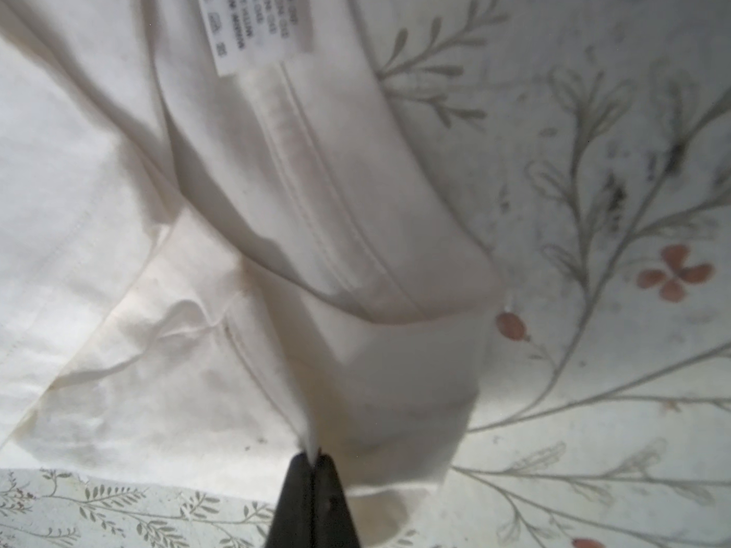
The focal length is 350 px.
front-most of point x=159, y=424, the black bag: Not visible.
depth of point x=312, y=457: 9 cm.
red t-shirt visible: Nope.
